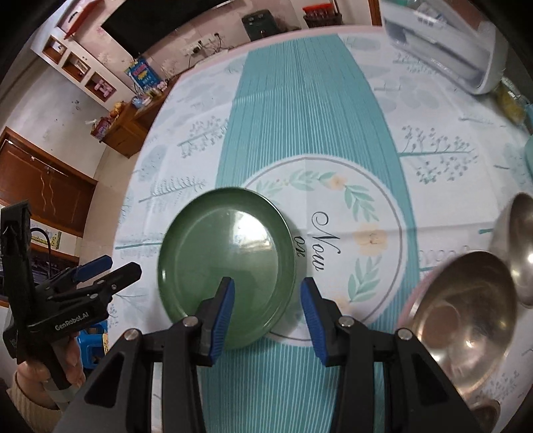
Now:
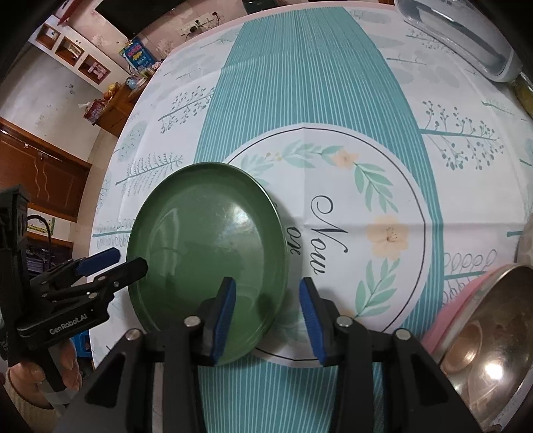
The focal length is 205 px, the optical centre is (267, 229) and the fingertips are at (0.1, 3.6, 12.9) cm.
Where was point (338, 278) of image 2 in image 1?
[334, 273]
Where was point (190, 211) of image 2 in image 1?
[214, 227]
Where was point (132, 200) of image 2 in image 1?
[157, 217]
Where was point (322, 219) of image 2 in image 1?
[320, 229]
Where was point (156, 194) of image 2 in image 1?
[185, 213]
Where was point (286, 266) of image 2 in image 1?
[295, 265]
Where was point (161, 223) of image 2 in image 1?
[191, 236]
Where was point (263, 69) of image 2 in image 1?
[269, 102]
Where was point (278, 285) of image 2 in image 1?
[288, 281]
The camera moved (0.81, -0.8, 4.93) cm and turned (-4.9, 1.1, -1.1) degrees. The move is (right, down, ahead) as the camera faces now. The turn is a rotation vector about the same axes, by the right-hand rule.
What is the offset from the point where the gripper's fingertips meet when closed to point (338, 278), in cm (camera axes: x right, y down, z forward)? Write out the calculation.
Same point in image 1: (334, 273)
Lens distortion: small
With the camera's turn undone = (334, 273) rotated by (4.9, -1.1, 1.1) degrees = (328, 256)
Shift in y = 256 - 278 = -22 px
Pixels from centre = 256 - 229 = 27 px
Depth = (focal length * move down - pixels from centre * move ahead) / shift = (205 * (-0.8) - 27 * 4.93) / (-22) = (-164 - 133.11) / (-22) = -297.11 / (-22) = 13.5 cm
Right of the camera ~ 5.0 cm
Down from the camera ~ 3.5 cm
From the fingertips = (right, down, depth) - fingertips = (5.0, 3.5, 13.5) - (0.1, 3.6, 12.9) = (4.9, -0.1, 0.6) cm
Between the fingers? maybe
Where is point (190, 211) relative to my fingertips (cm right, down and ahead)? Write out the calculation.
Same point in image 1: (214, 227)
Lens distortion: too large to triangulate
Depth ~ 17.2 cm
Right of the camera ~ -6.9 cm
Down from the camera ~ -1.6 cm
From the fingertips = (right, down, depth) - fingertips = (-6.9, -1.6, 17.2) - (0.1, 3.6, 12.9) = (-7.0, -5.2, 4.3) cm
Between the fingers? no
